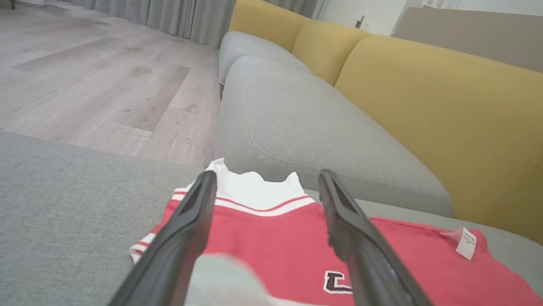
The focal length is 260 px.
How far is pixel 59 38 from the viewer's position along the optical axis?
1.727 m

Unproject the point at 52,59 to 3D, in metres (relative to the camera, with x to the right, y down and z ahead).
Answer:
(-1.205, -0.518, 1.388)

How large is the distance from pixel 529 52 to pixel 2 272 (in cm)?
134.8

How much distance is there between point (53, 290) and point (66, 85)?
137.6 centimetres

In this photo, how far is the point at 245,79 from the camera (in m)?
0.960

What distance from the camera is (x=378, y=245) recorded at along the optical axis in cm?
7.0

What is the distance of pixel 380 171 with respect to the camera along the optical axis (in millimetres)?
585

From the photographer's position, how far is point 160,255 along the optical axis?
0.066m

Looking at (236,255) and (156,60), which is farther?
(156,60)

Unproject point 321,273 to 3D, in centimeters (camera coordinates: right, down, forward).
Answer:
(4.3, 10.4, 22.5)

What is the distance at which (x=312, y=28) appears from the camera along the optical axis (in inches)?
86.85

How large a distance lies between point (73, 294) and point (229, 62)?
1570 millimetres

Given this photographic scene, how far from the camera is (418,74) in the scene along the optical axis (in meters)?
0.948

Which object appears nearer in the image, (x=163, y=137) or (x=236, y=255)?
(x=236, y=255)

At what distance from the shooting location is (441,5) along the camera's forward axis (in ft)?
5.186

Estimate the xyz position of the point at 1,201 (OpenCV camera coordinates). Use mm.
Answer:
(-211, 38, 191)

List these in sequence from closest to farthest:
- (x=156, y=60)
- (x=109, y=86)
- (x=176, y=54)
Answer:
1. (x=109, y=86)
2. (x=156, y=60)
3. (x=176, y=54)

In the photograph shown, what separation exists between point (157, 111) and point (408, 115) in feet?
3.553

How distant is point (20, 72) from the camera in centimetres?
114.0

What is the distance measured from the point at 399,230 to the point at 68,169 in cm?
38.0

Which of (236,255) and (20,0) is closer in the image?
(236,255)

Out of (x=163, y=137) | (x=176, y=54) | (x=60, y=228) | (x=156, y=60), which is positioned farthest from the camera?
(x=176, y=54)

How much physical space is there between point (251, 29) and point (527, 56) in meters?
2.171
